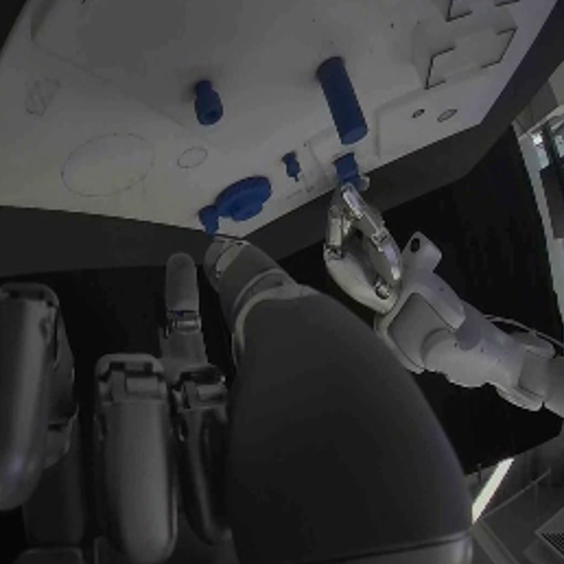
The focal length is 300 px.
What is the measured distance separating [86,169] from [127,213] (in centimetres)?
8.2

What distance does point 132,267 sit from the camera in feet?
1.254

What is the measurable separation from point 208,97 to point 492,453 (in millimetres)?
1405

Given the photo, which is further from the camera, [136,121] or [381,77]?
[381,77]

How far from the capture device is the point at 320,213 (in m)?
0.534

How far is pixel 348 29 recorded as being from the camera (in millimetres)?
132

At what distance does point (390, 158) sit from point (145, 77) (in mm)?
338

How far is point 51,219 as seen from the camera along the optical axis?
0.182m

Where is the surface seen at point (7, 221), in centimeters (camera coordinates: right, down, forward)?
(-19.6, -4.3, 15.2)

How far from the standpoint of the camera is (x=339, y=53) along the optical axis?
14.5 centimetres

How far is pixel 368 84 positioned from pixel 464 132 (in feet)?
0.866

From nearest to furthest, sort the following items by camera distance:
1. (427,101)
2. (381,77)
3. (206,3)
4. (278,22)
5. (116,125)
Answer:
1. (206,3)
2. (278,22)
3. (116,125)
4. (381,77)
5. (427,101)

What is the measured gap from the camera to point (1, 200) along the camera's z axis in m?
0.129

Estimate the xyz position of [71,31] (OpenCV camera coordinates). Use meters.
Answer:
(-0.068, -0.072, 0.071)

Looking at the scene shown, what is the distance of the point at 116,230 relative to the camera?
259mm

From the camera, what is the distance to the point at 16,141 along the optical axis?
0.105m

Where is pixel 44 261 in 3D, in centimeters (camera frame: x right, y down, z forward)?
(-23.5, -2.4, 23.3)

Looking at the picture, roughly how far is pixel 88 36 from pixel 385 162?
378 millimetres

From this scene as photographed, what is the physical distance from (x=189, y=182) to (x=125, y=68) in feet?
0.463

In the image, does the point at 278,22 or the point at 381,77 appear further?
the point at 381,77

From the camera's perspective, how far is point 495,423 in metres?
0.973

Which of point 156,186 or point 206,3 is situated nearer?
point 206,3

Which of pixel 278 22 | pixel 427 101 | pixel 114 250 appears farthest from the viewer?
pixel 114 250
